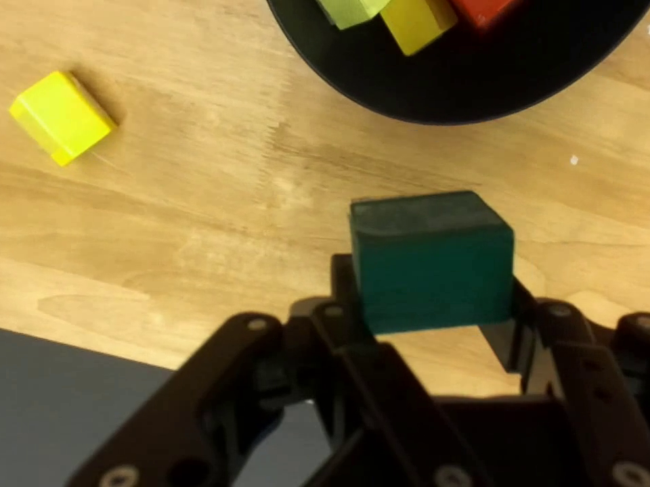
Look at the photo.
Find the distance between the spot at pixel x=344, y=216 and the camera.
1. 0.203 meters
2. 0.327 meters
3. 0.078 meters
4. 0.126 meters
2

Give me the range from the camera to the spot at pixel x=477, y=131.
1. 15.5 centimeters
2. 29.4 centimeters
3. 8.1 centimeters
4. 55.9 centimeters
2

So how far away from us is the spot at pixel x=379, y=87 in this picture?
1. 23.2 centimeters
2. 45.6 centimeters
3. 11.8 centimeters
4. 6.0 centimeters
1

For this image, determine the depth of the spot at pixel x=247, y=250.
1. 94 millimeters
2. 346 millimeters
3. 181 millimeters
2

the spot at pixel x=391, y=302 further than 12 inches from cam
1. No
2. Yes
1

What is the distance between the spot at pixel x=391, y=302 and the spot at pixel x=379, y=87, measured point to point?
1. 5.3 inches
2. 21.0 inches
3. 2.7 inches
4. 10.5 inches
1

